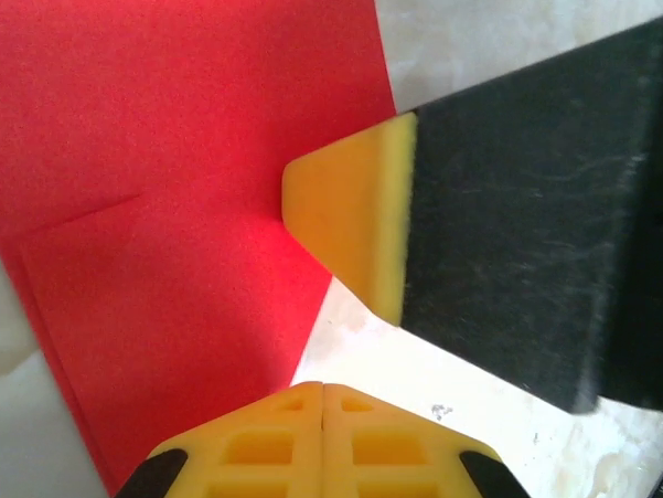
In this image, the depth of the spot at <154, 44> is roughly 8.0 cm.
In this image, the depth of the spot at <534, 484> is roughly 20.2 cm.
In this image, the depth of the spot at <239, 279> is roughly 9.6 cm.
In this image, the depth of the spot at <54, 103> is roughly 7.1 cm.
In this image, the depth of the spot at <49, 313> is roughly 7.4 cm.
